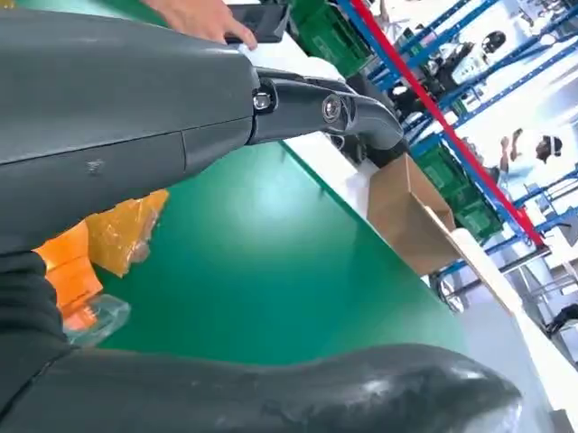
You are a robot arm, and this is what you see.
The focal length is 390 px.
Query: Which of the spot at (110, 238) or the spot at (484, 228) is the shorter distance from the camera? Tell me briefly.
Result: The spot at (110, 238), I think.
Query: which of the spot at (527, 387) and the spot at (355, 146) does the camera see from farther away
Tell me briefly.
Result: The spot at (527, 387) is farther.
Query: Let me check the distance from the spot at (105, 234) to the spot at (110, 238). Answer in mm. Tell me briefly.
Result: It's about 6 mm.
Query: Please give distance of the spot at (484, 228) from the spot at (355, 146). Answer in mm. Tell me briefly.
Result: It comes to 2198 mm.
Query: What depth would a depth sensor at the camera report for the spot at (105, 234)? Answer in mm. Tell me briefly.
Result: The camera is 336 mm from the spot at (105, 234).
